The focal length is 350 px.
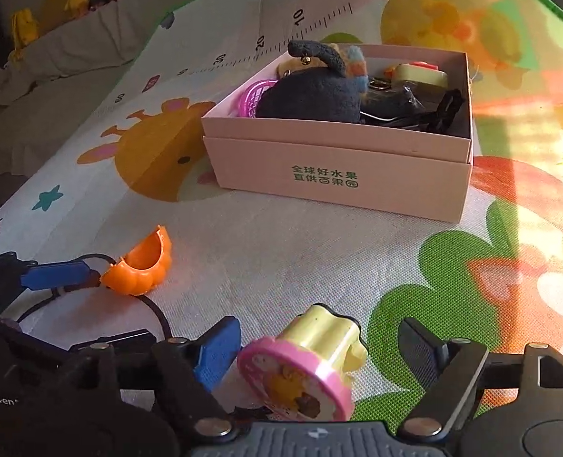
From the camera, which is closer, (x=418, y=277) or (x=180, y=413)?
(x=180, y=413)

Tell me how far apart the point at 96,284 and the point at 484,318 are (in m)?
0.27

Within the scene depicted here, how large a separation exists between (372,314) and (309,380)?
0.278 ft

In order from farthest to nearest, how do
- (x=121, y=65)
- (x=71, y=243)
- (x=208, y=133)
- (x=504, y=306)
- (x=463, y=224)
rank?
(x=121, y=65)
(x=71, y=243)
(x=208, y=133)
(x=463, y=224)
(x=504, y=306)

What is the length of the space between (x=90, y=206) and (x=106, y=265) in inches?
3.99

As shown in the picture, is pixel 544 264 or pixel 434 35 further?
pixel 434 35

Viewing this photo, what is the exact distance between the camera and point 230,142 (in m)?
0.26

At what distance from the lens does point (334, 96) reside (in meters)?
0.25

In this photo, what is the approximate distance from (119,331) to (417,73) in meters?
0.33

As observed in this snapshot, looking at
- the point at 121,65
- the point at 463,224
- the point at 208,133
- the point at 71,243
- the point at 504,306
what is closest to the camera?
the point at 504,306

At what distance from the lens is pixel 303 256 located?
23.2 centimetres

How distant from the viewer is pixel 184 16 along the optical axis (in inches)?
29.03

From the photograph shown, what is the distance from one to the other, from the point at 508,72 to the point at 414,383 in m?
0.35

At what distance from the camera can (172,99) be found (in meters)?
0.49

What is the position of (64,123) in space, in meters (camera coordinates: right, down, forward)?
(-0.665, -0.316, 0.893)

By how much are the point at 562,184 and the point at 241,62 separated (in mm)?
545

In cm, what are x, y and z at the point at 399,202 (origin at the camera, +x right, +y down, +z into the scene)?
(8.1, -1.8, 23.3)

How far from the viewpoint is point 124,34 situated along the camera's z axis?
3.972 ft

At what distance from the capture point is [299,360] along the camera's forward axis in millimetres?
118

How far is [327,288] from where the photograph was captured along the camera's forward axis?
0.21 meters

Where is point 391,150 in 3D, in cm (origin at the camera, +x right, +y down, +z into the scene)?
(6.8, -4.9, 21.0)

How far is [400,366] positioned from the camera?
16.5 centimetres

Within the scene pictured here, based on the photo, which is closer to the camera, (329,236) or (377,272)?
(377,272)
